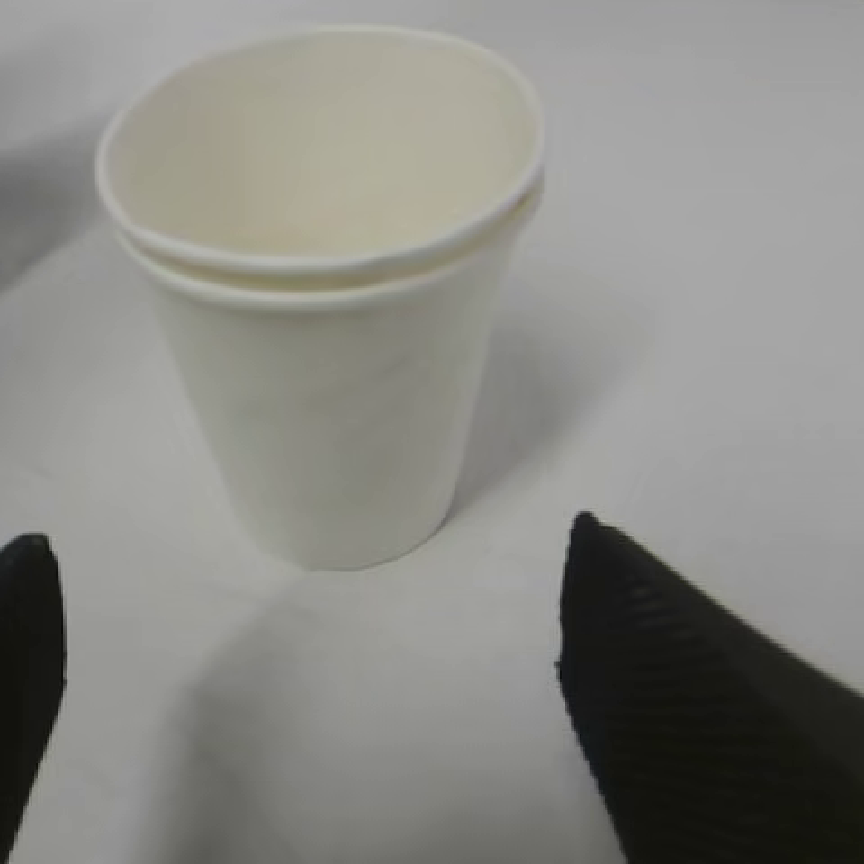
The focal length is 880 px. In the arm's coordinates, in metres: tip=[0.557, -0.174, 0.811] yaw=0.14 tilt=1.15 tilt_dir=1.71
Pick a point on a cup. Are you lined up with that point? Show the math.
Cup: pixel (326, 395)
Going straight down, the gripper lands at: (310, 736)
Error right in the picture ~ 0.003 m
Error up in the picture ~ 0.037 m
Picture right, in the arm's axes = (cos(yaw), sin(yaw)) = (cos(0.14), sin(0.14)) = (0.990, 0.140)
Picture up, in the arm's axes = (-sin(yaw), cos(yaw)) = (-0.140, 0.990)
Move = error right * picture right + error up * picture up = 0.003 * (0.990, 0.140) + 0.037 * (-0.140, 0.990) = (-0.002, 0.037) m
New position = tip + move = (0.557, -0.174) + (-0.002, 0.037) = (0.555, -0.137) m
Length of the move = sqrt((-0.002)**2 + 0.037**2) = 0.037 m
Lined up (within 0.02 m)? 0.037 >= 0.02, so no
